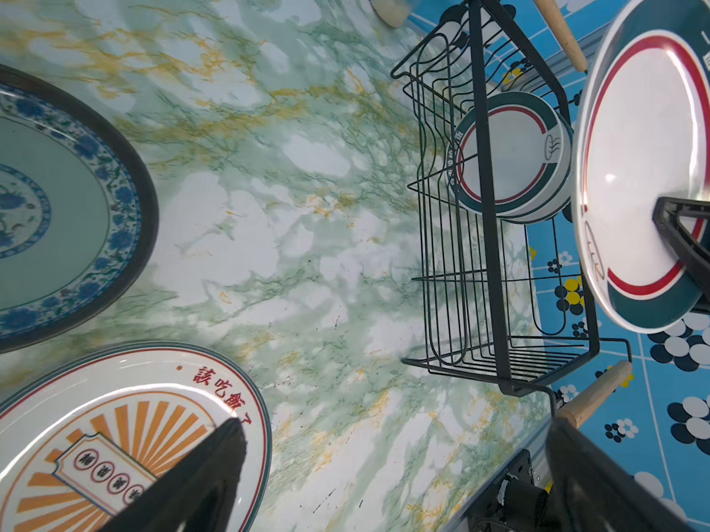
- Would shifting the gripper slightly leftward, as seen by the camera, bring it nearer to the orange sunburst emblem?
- Yes.
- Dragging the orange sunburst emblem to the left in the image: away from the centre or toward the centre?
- Away from the centre.
